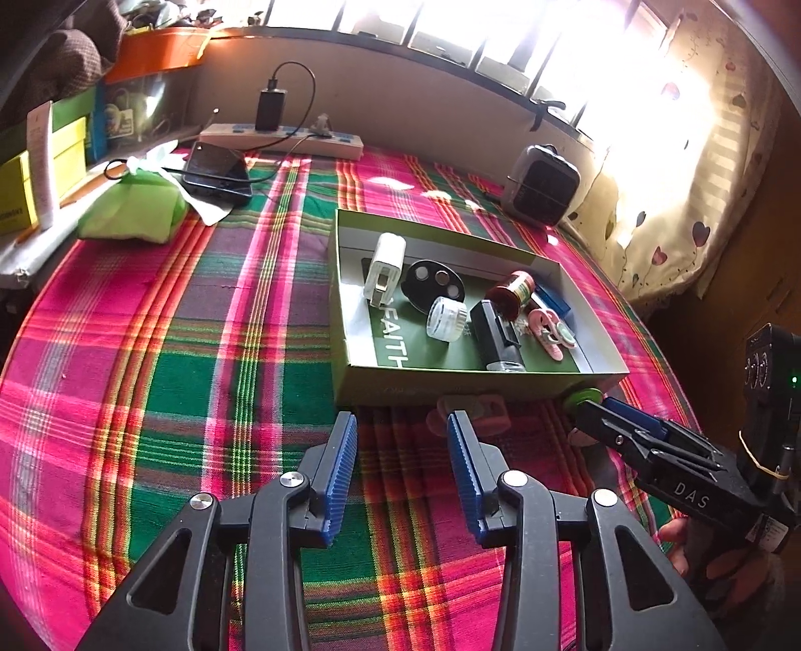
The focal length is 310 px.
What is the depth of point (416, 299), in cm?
21.5
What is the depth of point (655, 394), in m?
0.280
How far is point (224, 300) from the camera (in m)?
0.175
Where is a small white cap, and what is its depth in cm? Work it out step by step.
Position in the image: (446, 322)
Edges: (440, 340), (452, 299)
Size in the image = sqrt((452 - 440)^2 + (340 - 299)^2) = 43 px
Real size: about 2.7 cm
Depth = focal length * real size / size in the image = 310 * 2.7 / 43 = 19.5 cm
